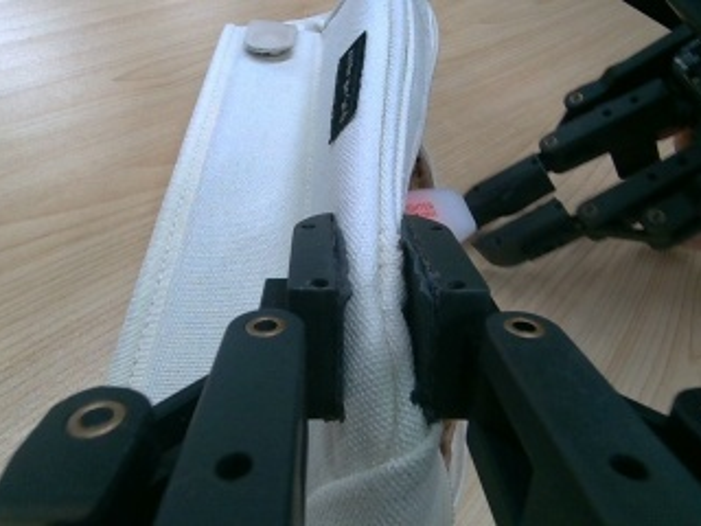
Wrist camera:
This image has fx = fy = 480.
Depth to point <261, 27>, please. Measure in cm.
Close to 24.9 cm.
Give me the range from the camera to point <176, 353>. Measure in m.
About 0.159 m.
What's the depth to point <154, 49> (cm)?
Looks like 25.1 cm.
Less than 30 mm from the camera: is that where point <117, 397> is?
no
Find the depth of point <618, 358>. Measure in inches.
It's 8.5 in away.
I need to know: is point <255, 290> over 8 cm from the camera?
yes
